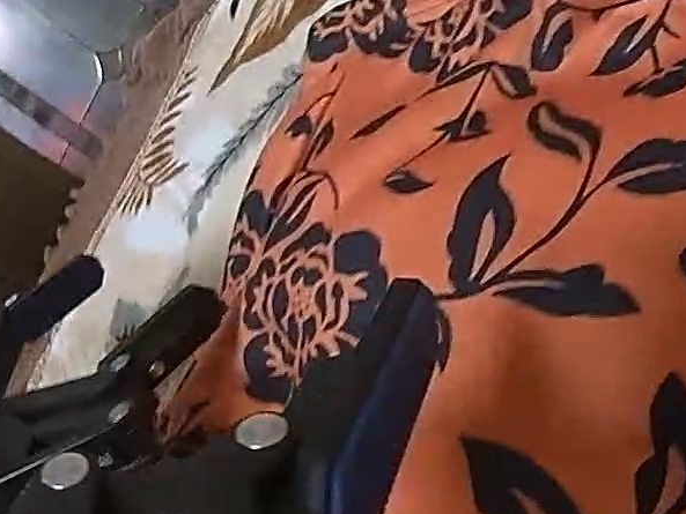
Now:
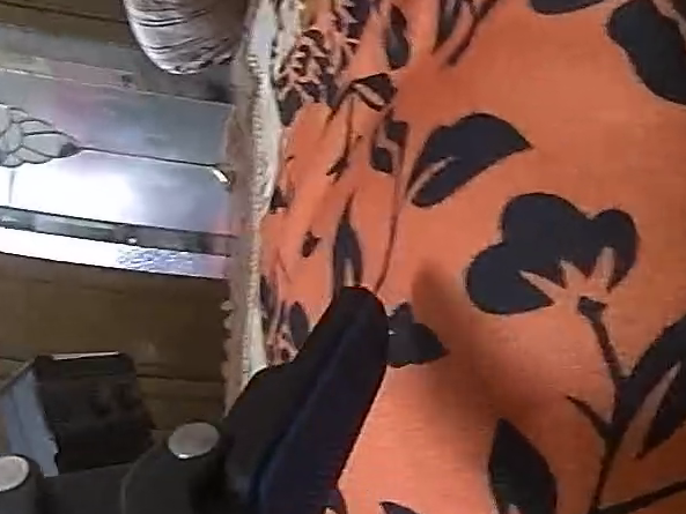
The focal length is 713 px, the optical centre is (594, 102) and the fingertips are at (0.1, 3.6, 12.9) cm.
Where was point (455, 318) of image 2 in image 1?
[660, 285]
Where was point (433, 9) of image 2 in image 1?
[607, 40]
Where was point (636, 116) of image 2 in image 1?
out of view
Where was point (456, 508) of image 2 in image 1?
[594, 445]
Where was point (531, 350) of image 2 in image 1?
out of view
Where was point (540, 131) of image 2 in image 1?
out of view
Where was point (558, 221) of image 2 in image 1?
out of view
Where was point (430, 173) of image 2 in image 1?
[647, 171]
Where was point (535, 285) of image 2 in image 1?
out of view
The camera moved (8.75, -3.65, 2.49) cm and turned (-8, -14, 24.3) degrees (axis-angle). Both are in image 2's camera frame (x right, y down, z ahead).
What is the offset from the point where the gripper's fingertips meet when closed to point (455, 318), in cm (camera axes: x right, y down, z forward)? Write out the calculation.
Same point in image 1: (660, 285)
Lens distortion: small
With the camera's turn undone = (660, 285) rotated by (8, 14, -24.3) degrees = (888, 110)
Parallax in x = 888 − 455 = 433 px
Pixels from centre = 888 − 594 = 294 px
Depth = (focal length × move right − pixels from centre × move ahead) ÷ parallax = (713 × 8.75 − 294 × 2.49) ÷ 433 = (6238.75 − 732.06) ÷ 433 = 5506.69 ÷ 433 = 12.7 cm
Right of the camera ≈ -2.6 cm
Down from the camera ≈ 4.0 cm
From the fingertips = (right, down, depth) − fingertips = (-2.6, 4.0, 12.7) − (0.1, 3.6, 12.9) = (-2.7, 0.4, -0.2) cm
Between the fingers? maybe
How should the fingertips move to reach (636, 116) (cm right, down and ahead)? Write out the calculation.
Same point in image 1: out of view, so can't triangulate
Depth by eye ≈ 12.6 cm
Right of the camera = (x − centre x) × depth ÷ focal length = (636 − 594) × 12.6 ÷ 713 = 0.7 cm
Down from the camera = (y − centre y) × depth ÷ focal length = (116 − 102) × 12.6 ÷ 713 = 0.2 cm
From the fingertips = (right, down, depth) − fingertips = (0.7, 0.2, 12.6) − (0.1, 3.6, 12.9) = (0.6, -3.4, -0.3) cm
Between the fingers? no
